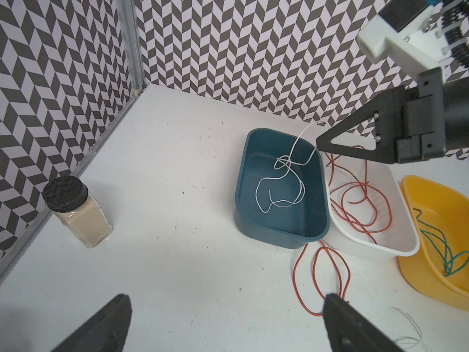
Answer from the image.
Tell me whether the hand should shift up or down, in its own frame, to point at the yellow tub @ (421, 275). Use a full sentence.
In gripper coordinates, the vertical direction toward the yellow tub @ (421, 275) is down.
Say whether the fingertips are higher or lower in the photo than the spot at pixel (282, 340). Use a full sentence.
In the photo, the fingertips appear higher than the spot at pixel (282, 340).
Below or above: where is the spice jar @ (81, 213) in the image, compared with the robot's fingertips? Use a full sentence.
The spice jar @ (81, 213) appears above the robot's fingertips in the image.
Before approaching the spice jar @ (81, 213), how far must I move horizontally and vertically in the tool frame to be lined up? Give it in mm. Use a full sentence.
To center the spice jar @ (81, 213) on the tool axis, the gripper moves 184 mm to the left and 65 mm down.
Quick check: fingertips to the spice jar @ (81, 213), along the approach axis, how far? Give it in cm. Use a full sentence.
The gripper's remaining advance to be level with the spice jar @ (81, 213) is 16.9 cm.
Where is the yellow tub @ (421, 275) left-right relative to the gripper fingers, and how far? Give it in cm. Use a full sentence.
Centering the tool tip on the yellow tub @ (421, 275) calls for a sideways translation of 36.1 cm to the right.
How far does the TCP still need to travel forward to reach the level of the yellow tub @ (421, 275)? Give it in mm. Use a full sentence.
Along the gripper's pointing direction, the yellow tub @ (421, 275) lies ahead of the fingertips by 176 mm.
